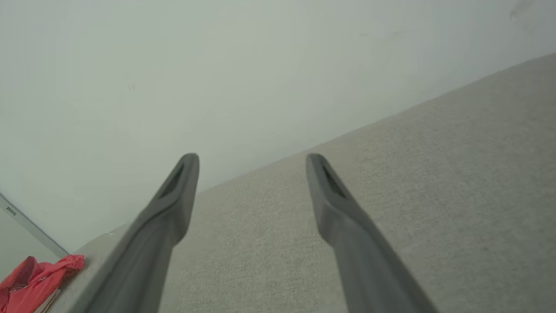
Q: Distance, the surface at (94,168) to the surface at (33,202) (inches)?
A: 13.6 inches
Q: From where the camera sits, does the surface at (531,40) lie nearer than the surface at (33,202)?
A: yes
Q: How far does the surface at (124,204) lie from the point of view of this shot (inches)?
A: 31.5 inches
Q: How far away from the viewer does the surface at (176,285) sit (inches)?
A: 13.1 inches
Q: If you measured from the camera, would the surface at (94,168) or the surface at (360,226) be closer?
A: the surface at (360,226)
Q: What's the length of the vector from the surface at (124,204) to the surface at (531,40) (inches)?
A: 41.4 inches
